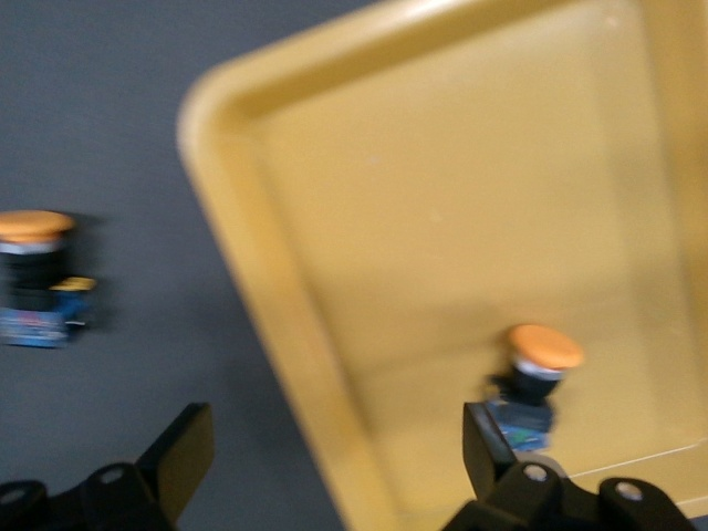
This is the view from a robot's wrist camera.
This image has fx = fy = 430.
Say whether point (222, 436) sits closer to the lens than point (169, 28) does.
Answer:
no
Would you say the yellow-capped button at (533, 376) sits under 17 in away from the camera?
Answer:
yes
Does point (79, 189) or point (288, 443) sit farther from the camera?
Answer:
point (288, 443)
